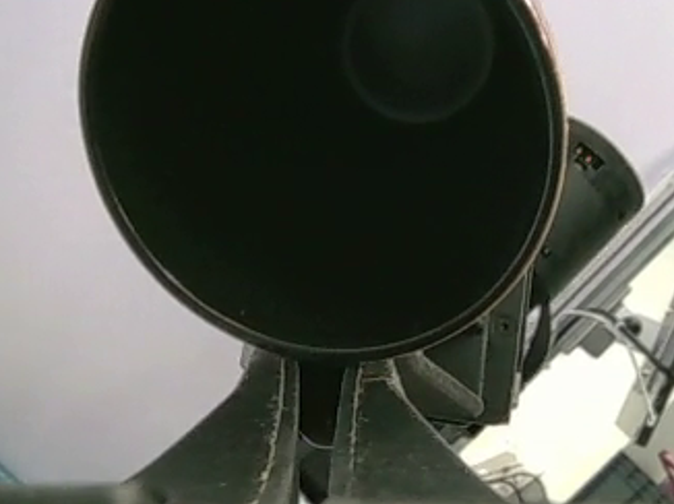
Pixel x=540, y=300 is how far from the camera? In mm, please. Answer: 314 mm
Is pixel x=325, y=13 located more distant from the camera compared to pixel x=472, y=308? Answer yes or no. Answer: yes
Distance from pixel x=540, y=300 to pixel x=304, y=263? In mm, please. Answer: 197 mm
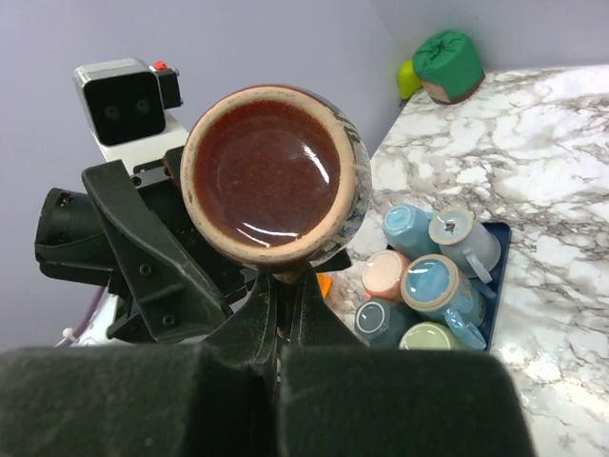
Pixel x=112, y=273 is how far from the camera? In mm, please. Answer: 277 mm
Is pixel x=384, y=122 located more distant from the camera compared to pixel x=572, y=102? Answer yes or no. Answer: yes
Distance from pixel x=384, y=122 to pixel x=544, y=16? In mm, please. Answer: 389 mm
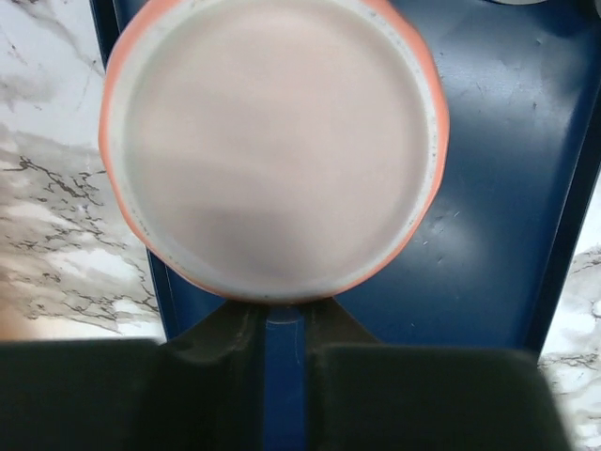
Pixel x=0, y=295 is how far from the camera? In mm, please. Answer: 189 mm
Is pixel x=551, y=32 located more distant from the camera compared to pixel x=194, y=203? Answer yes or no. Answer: yes
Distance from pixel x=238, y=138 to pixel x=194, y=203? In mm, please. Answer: 19 mm
